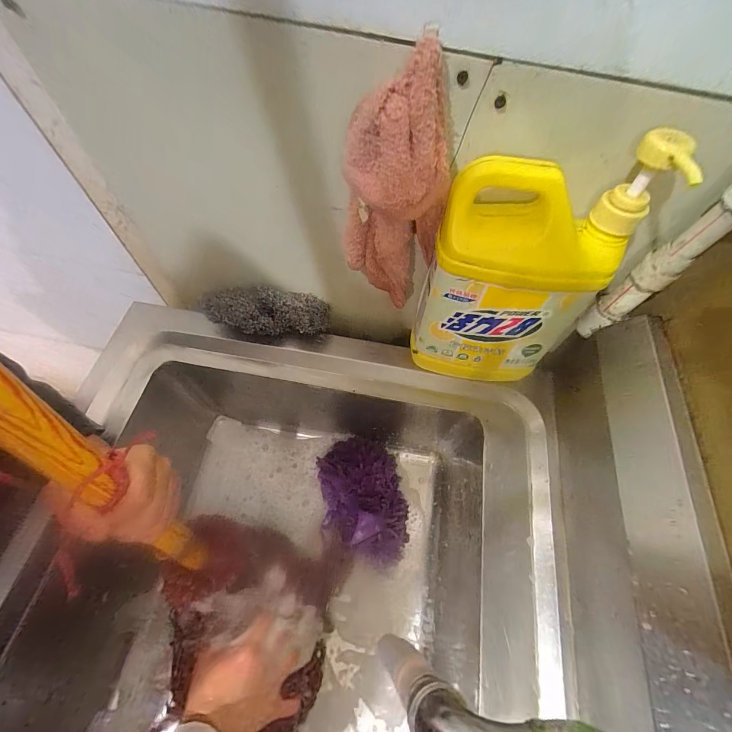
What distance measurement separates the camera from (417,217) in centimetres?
27.0

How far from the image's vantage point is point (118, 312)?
0.62 m

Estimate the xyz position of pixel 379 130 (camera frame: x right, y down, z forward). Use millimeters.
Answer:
(9, -159, 233)

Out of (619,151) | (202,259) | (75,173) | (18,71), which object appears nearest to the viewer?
(619,151)

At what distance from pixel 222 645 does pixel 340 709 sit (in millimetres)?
194

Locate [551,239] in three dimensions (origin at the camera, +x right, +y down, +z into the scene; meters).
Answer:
(0.133, -0.091, 0.246)

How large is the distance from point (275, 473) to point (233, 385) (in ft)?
0.61

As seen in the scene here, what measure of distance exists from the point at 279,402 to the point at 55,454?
0.31 m

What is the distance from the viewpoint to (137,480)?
269 millimetres

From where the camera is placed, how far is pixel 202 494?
56.7 centimetres

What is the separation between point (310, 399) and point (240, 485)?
0.22 meters

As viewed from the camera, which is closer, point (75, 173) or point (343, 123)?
point (343, 123)

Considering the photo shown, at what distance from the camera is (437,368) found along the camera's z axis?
39.6 cm

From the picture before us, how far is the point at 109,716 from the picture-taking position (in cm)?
43.6

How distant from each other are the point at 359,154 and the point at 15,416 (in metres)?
0.27

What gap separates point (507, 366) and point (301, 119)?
11.73 inches

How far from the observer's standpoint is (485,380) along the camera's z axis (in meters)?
0.40

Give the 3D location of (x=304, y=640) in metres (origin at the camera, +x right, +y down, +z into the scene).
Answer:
(-0.076, 0.339, 0.424)

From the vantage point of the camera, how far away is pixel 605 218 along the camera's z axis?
0.818ft

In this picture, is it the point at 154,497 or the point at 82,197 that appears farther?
the point at 82,197

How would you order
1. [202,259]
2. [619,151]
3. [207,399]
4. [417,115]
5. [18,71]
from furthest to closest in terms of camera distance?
[207,399]
[202,259]
[18,71]
[619,151]
[417,115]

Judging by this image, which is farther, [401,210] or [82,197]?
[82,197]

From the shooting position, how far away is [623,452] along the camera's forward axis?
30.2 centimetres
